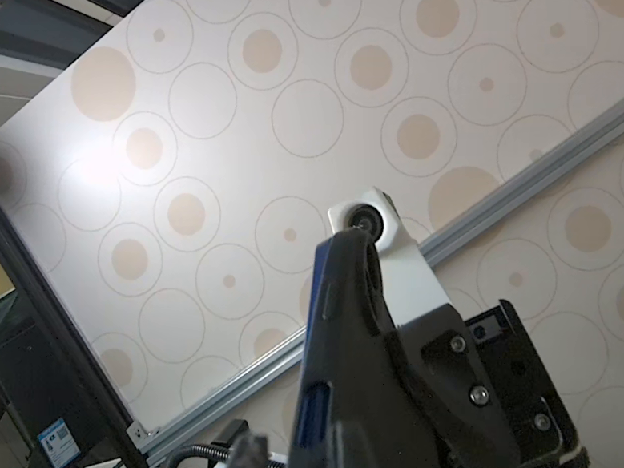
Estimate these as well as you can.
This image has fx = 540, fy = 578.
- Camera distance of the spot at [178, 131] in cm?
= 77
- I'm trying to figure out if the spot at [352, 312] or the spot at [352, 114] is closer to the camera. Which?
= spot at [352, 312]
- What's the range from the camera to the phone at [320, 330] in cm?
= 15
